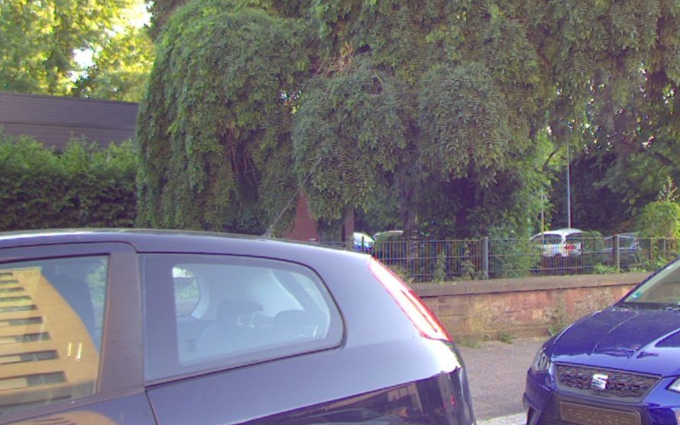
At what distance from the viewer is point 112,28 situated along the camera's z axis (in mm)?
52235

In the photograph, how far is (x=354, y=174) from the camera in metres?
8.94

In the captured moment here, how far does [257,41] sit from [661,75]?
5182mm

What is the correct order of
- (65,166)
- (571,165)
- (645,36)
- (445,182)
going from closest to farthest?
(645,36), (445,182), (65,166), (571,165)

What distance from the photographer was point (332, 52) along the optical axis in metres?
9.82

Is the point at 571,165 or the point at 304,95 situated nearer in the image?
the point at 304,95

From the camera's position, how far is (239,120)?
974cm

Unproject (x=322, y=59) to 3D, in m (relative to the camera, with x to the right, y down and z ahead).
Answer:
(-0.22, -1.92, 9.89)

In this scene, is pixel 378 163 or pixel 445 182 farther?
pixel 445 182

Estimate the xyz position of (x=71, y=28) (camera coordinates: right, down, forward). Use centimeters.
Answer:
(-1534, -1012, 4401)

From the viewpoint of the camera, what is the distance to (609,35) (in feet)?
28.7

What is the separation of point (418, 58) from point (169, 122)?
11.3 ft

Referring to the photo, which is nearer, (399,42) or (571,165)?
(399,42)

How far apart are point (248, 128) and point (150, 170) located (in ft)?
5.64

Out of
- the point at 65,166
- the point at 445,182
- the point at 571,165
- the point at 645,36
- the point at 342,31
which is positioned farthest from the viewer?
the point at 571,165

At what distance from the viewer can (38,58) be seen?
142 feet

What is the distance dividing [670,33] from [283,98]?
4.81 metres

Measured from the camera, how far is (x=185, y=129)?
967 centimetres

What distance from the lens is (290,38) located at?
32.2ft

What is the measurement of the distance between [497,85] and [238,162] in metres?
4.15

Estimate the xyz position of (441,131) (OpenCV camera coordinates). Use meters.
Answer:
(1.15, -0.89, 8.50)

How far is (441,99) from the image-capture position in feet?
28.2

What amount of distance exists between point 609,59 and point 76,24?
1589 inches
